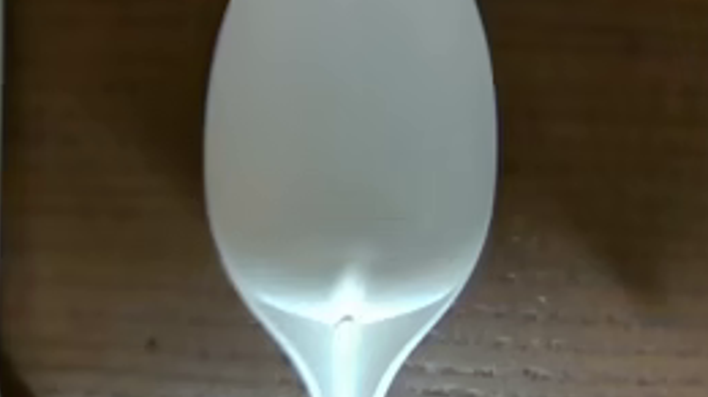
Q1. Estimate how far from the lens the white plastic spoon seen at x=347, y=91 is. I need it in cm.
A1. It's roughly 11.5 cm from the lens.

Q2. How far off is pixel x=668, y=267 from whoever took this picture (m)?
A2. Roughly 0.123 m.

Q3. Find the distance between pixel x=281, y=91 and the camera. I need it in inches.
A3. That's 4.5 in.

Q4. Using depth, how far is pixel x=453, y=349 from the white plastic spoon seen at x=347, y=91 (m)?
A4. Looks like 0.039 m.

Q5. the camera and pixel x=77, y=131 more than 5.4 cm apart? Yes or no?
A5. yes

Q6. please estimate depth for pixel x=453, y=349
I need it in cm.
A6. I'd say 12.4 cm.

